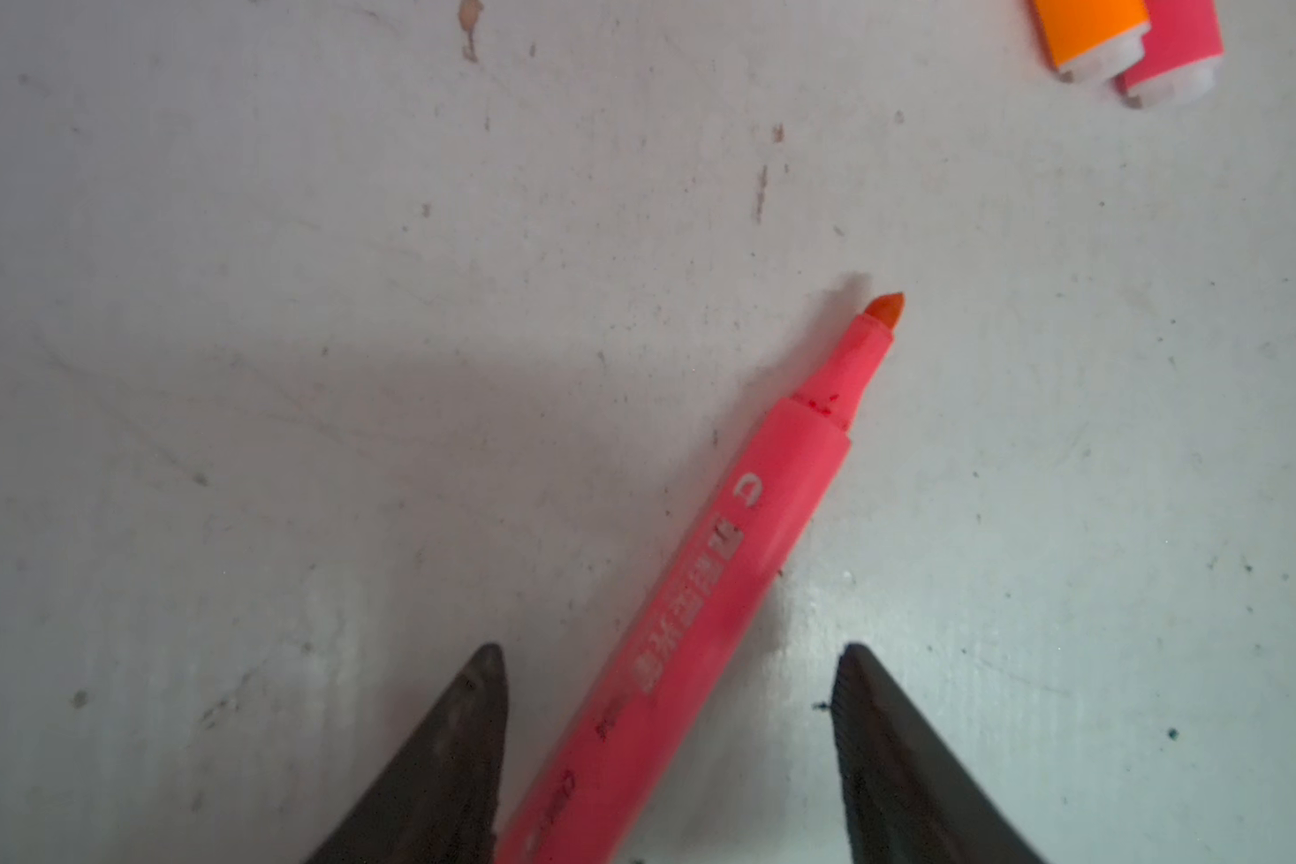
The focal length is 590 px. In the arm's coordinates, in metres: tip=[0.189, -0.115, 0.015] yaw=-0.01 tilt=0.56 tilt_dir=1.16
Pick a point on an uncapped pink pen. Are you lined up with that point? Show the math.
Uncapped pink pen: at (701, 587)
Where the gripper would land: (667, 688)
Error right in the picture: about 0.006 m
Error up in the picture: about 0.015 m
Picture right, in the arm's axes = (cos(yaw), sin(yaw)) = (cos(-0.01), sin(-0.01)) = (1.000, -0.010)
Picture up, in the arm's axes = (-sin(yaw), cos(yaw)) = (0.010, 1.000)
Move = error right * picture right + error up * picture up = 0.006 * (1.000, -0.010) + 0.015 * (0.010, 1.000) = (0.006, 0.015) m
Goal = tip + move = (0.189, -0.115) + (0.006, 0.015) = (0.195, -0.100) m
Distance to move = sqrt(0.006^2 + 0.015^2) = 0.016 m
Lined up (within 0.02 m)? 0.016 < 0.02, so yes
